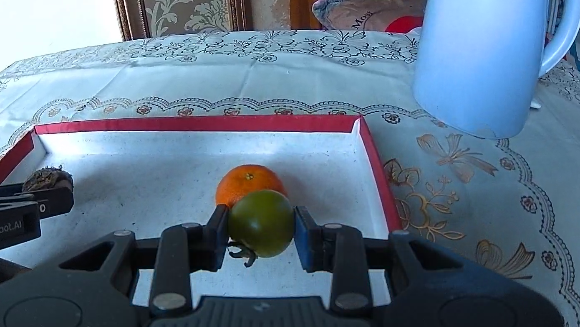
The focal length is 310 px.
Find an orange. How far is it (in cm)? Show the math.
Location: (250, 177)
Opposite edges: (216, 190), (278, 177)
Apparent size = √((278 − 216)² + (190 − 177)²) = 63 px
Real size ≈ 3.8 cm
Depth = focal length × real size / apparent size = 310 × 3.8 / 63 = 18.7 cm
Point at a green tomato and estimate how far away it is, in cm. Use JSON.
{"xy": [261, 223], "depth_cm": 12.3}
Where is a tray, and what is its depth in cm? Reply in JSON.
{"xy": [143, 175], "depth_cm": 24.1}
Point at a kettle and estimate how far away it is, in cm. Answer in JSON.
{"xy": [482, 59], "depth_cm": 22.8}
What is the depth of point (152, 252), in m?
0.09
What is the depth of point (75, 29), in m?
0.77
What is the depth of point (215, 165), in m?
0.24
